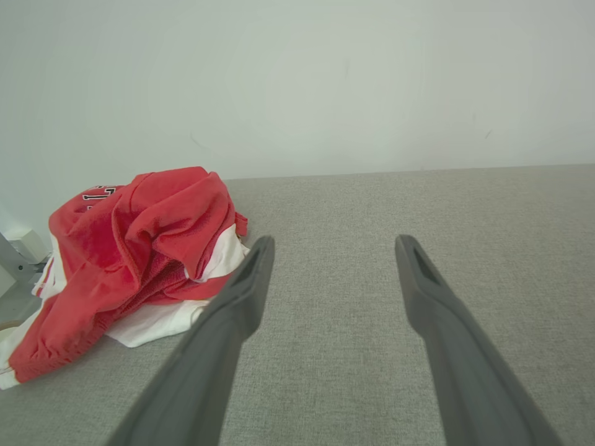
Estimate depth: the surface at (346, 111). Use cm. About 56.4 centimetres from the camera.
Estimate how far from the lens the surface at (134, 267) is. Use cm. 25.5 centimetres.
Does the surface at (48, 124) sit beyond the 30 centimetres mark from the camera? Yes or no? Yes.
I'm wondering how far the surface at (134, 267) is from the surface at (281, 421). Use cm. I'd say 16.5 centimetres.
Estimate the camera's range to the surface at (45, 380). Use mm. Estimated at 261 millimetres.
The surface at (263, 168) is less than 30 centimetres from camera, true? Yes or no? No.
